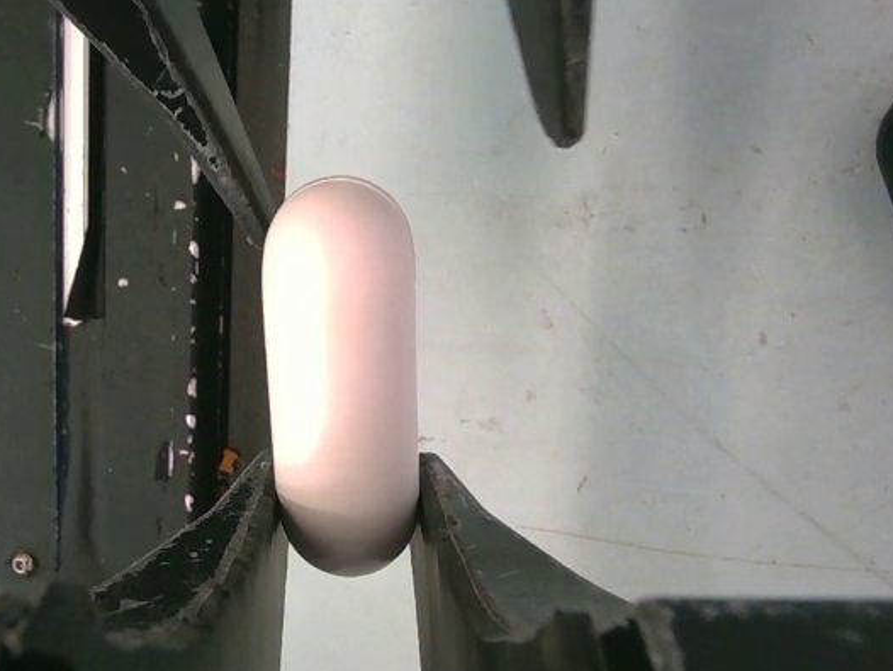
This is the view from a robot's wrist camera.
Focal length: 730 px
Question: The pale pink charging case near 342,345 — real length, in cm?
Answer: 6.3 cm

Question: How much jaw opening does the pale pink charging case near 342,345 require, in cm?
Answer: 2.3 cm

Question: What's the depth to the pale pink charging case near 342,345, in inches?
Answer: 4.2 in

